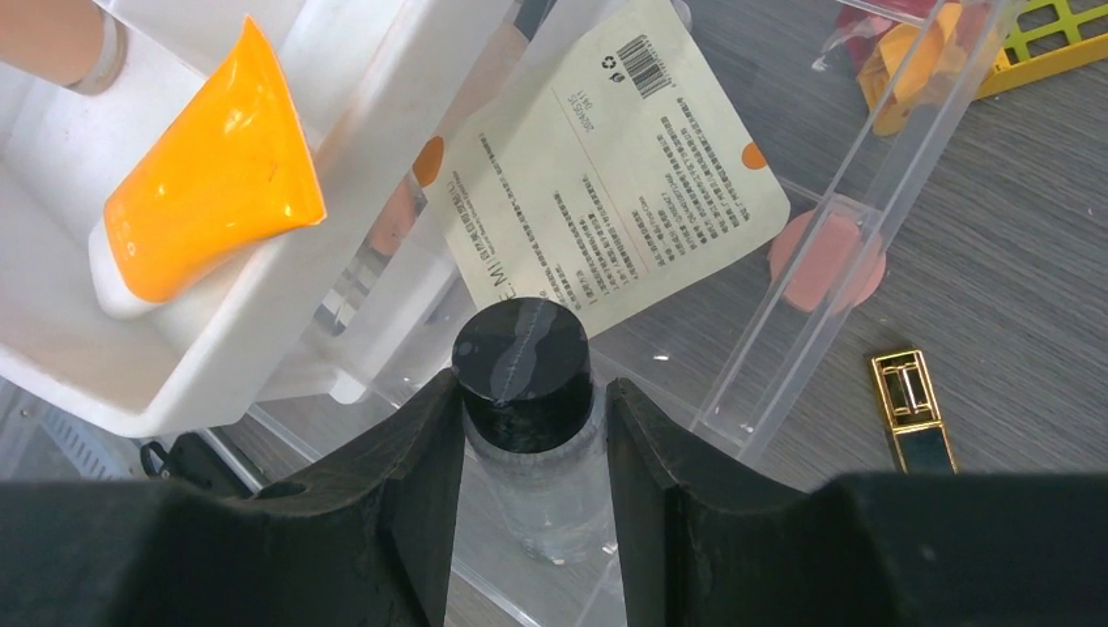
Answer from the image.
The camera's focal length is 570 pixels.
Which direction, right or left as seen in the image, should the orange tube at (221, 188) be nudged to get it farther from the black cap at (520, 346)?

Left

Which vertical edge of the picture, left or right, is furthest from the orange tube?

Right

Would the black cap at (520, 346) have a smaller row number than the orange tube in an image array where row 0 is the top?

No

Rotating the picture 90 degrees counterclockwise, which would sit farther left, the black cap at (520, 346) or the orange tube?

The orange tube

